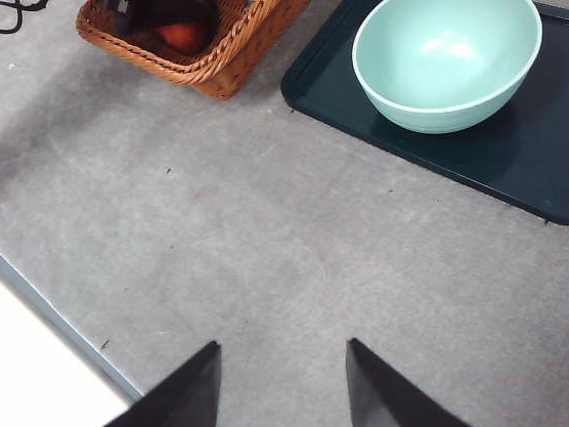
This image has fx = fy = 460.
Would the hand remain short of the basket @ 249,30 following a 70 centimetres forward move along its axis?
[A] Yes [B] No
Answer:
B
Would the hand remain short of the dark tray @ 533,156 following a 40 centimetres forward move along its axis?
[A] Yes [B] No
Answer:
B
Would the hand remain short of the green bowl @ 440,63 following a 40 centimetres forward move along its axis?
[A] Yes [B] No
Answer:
B
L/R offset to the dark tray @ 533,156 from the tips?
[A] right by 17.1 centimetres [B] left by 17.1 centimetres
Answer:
A
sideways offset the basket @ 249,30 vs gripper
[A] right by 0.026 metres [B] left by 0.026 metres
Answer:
B
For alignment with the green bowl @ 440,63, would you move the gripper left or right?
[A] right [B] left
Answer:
A
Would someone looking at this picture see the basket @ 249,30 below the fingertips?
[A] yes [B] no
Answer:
B
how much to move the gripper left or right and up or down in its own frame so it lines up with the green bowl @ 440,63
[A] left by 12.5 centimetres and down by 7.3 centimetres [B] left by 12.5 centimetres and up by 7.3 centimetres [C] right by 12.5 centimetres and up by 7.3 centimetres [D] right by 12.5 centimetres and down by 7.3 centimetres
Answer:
C
